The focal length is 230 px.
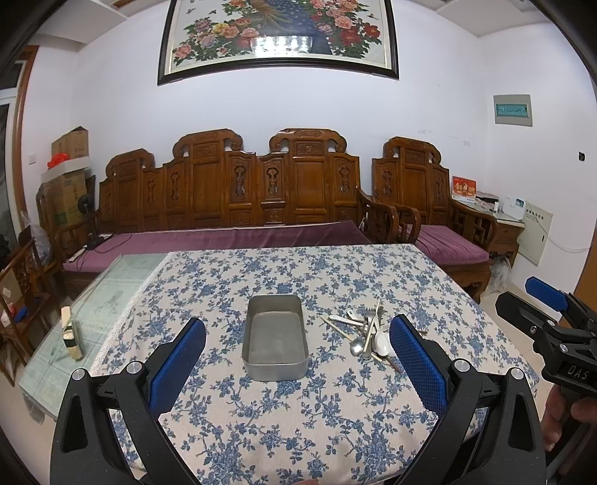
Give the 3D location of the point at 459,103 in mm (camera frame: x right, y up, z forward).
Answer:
(1401, 1312, 1296)

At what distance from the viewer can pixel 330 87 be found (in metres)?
1.283

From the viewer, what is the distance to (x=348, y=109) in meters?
1.356

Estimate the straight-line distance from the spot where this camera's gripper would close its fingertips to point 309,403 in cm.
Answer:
30.9

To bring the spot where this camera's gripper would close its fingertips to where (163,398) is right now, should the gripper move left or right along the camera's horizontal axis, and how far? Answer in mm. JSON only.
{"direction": "left", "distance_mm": 50}

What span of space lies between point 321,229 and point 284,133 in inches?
27.28

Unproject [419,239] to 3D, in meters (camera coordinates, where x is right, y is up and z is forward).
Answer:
(0.723, 0.087, 1.227)

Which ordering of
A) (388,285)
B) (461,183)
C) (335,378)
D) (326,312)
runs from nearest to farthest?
(335,378)
(326,312)
(388,285)
(461,183)

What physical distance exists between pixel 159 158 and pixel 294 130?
1022 millimetres

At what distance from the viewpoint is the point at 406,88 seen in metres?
1.276

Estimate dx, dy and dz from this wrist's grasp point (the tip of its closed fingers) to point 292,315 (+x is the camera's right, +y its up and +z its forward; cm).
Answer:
(-1.4, -11.7, 42.4)

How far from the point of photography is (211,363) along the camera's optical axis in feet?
1.345

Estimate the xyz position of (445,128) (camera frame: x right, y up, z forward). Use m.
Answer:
(1.212, 1.033, 1.394)

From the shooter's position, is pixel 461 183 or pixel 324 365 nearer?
pixel 324 365

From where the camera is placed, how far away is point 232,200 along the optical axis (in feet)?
4.836

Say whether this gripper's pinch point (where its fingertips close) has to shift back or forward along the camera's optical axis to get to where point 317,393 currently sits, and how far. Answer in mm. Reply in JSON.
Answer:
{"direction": "forward", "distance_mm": 229}

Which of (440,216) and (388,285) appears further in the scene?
(440,216)

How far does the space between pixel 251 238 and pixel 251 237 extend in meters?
0.015

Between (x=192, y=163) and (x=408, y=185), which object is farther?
(x=408, y=185)

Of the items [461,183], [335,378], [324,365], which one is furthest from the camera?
[461,183]

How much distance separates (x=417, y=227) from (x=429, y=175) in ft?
2.687

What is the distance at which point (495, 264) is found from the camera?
1295 mm

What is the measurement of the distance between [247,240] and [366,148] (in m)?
1.053

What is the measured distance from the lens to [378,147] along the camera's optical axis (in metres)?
1.473

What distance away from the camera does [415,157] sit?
146.6cm

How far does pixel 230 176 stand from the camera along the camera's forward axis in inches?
56.79

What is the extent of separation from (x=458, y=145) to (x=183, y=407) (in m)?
2.279
